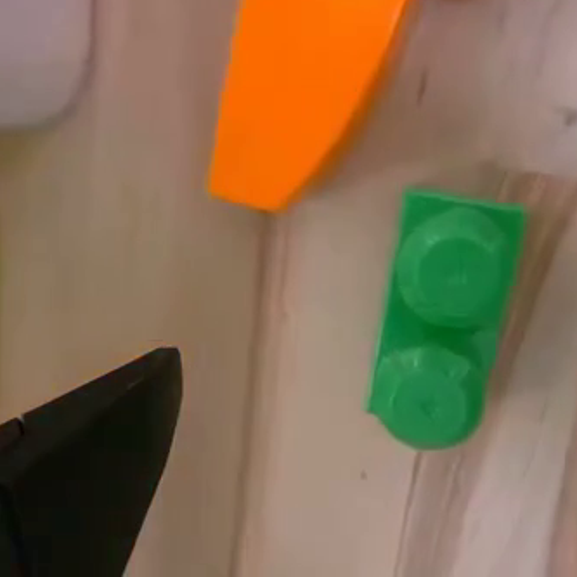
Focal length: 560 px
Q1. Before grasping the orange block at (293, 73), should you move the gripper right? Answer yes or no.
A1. No

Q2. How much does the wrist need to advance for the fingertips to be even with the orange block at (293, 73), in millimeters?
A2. Along the tool axis, the orange block at (293, 73) sits beyond the tool tip by 39 mm.

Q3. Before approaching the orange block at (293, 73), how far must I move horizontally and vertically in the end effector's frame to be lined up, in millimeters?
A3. The sideways and vertical offset from the gripper's axis to the orange block at (293, 73) is 20 mm to the left and 54 mm up.

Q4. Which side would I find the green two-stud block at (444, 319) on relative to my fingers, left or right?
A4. To reach the green two-stud block at (444, 319), the hand has to go right.

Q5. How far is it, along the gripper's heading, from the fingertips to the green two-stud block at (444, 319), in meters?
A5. For the fingertips to be even with the green two-stud block at (444, 319), the arm must advance 0.020 m.

